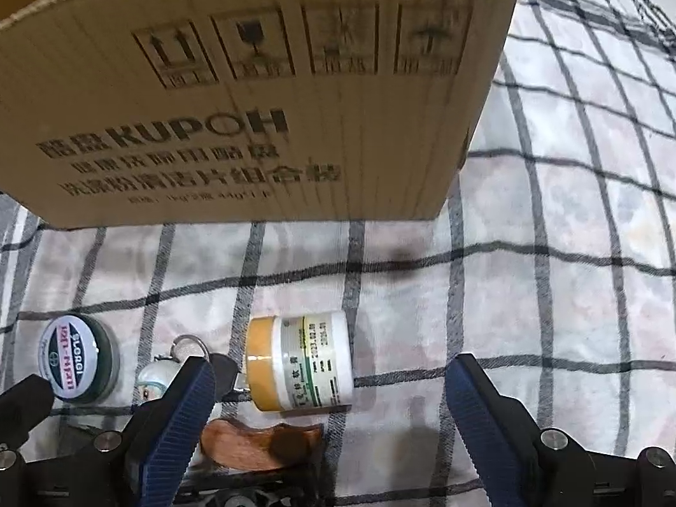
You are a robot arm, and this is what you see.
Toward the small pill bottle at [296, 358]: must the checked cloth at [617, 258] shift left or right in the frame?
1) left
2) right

1

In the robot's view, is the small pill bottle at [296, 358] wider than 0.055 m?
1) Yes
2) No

2

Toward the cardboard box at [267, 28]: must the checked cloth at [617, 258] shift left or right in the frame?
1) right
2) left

2

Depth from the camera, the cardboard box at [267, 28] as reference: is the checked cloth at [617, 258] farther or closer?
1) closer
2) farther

2

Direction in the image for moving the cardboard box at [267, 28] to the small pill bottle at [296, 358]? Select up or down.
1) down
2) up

1

